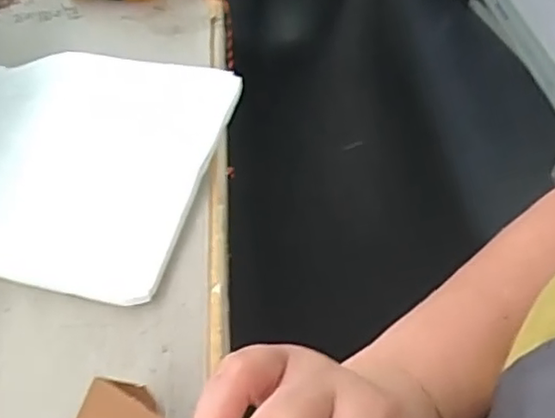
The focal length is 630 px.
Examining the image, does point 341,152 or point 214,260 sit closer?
point 214,260

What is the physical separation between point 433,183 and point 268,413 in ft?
6.35

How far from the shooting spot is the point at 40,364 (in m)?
0.34

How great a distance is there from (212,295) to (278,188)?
1.56 metres

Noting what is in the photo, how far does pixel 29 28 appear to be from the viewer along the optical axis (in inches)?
22.43

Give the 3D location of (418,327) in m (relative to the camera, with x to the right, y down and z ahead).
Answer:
(0.063, 0.053, 0.296)

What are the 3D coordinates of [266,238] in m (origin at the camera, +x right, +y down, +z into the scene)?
(-0.036, 0.088, 1.930)

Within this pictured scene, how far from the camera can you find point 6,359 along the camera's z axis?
342 mm

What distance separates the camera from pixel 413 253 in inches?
79.26

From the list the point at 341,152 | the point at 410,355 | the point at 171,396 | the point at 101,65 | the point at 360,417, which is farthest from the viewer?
the point at 341,152

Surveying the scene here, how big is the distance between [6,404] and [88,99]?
279 millimetres

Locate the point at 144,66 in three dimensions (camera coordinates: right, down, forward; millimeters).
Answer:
(-110, -118, 518)

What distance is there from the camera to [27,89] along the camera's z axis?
0.49 m

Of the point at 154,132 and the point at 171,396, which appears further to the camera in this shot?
the point at 154,132

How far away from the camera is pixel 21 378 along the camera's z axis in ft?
1.10

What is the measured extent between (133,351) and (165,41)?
12.45 inches

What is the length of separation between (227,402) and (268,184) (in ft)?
5.65

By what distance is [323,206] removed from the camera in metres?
1.97

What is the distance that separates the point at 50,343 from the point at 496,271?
0.24m

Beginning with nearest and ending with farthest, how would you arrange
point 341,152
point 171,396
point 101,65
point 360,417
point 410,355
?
point 360,417 < point 410,355 < point 171,396 < point 101,65 < point 341,152

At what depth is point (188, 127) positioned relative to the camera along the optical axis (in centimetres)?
54.0

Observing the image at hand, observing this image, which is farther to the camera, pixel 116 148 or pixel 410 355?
pixel 116 148

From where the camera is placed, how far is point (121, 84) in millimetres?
525
